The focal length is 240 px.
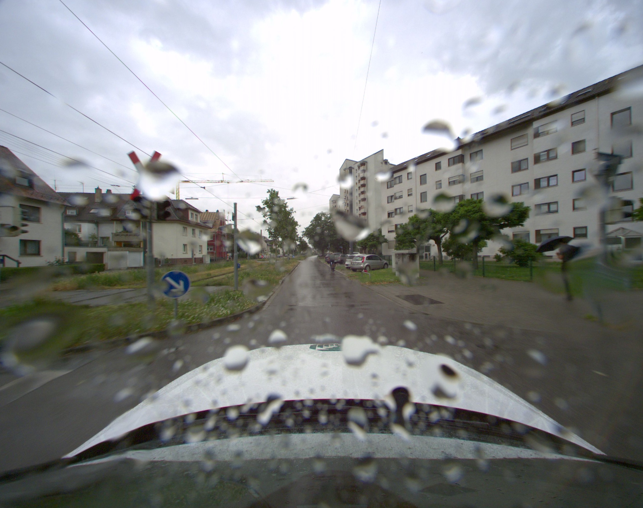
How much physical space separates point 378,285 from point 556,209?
29.8 meters

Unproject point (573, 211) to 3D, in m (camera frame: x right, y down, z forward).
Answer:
(24.23, -3.93, 23.51)

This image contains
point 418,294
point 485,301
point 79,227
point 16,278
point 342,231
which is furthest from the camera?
point 342,231

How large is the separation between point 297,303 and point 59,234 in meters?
28.0

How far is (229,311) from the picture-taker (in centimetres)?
575

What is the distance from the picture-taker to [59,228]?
72.5ft

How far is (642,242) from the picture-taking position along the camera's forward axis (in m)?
20.0

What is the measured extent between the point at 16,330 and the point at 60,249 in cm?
2511

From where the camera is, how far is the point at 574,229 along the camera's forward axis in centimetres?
2354

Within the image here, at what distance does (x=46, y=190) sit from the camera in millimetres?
21653

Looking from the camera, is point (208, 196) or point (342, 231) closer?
point (208, 196)

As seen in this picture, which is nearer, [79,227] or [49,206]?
[49,206]

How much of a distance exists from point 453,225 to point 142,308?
711 inches

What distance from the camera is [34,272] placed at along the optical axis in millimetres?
17910

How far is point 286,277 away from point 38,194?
23.3 metres

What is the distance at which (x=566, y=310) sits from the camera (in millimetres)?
6123

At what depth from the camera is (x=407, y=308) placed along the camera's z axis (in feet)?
22.1

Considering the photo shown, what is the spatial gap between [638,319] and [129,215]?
48473 millimetres

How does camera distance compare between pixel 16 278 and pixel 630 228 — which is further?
pixel 630 228

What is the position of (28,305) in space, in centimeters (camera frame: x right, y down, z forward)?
(-775, 135, 627)

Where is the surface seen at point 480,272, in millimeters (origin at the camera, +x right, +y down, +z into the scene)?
(9090, 1137, 14190)

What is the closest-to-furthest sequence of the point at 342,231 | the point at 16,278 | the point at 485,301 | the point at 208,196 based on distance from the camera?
1. the point at 208,196
2. the point at 485,301
3. the point at 16,278
4. the point at 342,231

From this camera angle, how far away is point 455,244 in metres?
21.3
